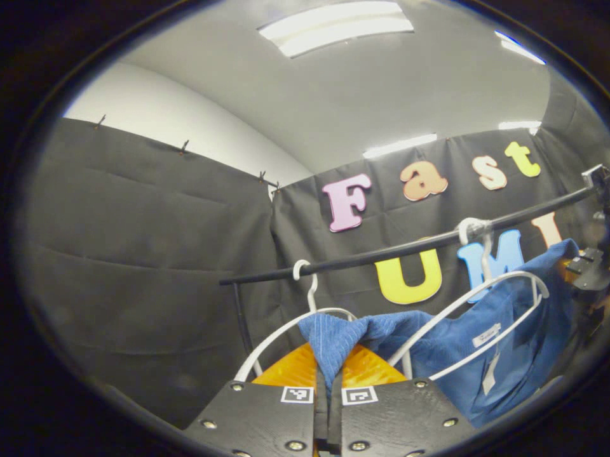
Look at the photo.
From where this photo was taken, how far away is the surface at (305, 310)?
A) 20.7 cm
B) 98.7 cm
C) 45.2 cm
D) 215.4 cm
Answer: B)
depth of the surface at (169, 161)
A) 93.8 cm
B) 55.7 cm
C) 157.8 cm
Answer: A)
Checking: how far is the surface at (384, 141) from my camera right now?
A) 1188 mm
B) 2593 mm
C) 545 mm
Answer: B)
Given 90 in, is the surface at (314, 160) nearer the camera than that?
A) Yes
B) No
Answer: B)
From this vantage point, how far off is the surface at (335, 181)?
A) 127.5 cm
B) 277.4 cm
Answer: A)
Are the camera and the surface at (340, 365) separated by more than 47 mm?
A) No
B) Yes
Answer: B)
